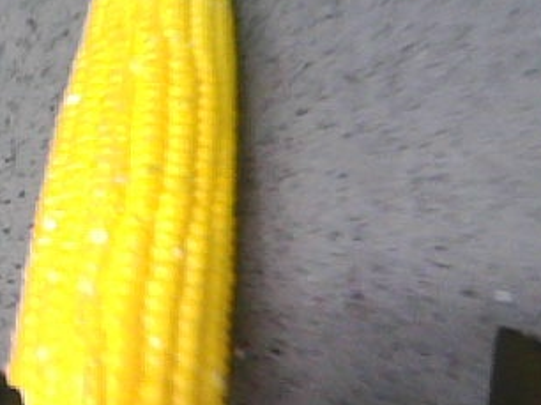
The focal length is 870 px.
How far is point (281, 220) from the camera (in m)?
0.253
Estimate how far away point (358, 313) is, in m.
0.240
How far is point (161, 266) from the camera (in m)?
0.201
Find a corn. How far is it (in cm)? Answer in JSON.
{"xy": [119, 343], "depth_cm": 19.1}
